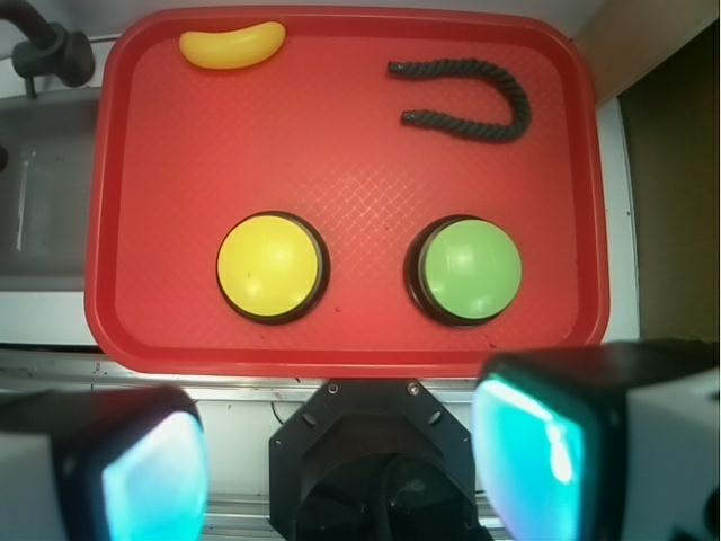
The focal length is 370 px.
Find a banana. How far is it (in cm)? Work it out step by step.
Pixel: (233, 46)
Endpoints: (182, 54), (284, 41)
Size in the image = sqrt((284 - 182)^2 + (54 - 41)^2) = 103 px
Actual size ≈ 8.6 cm
Distance from the camera = focal length * actual size / size in the image = 370 * 8.6 / 103 = 30.9 cm
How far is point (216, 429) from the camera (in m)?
0.285
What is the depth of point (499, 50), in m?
0.312
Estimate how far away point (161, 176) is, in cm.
29.7
